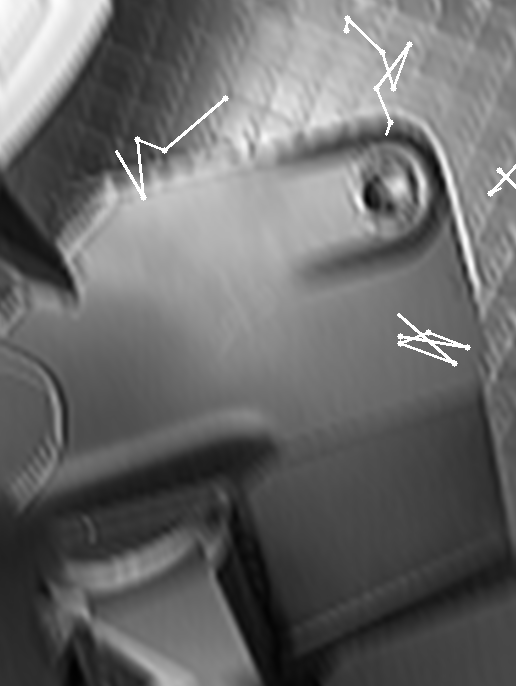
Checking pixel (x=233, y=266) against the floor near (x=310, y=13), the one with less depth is pixel (x=233, y=266).
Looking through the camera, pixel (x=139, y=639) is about 0.247 m away.
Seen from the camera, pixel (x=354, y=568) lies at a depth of 0.438 m.
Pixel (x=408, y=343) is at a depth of 0.393 m.
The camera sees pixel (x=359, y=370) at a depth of 0.389 m.
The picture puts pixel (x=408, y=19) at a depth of 0.596 m.
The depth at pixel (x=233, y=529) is 0.411 m.
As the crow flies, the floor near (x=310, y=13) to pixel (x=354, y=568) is 0.604 m.
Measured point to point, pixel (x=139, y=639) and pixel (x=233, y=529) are 0.169 m apart.
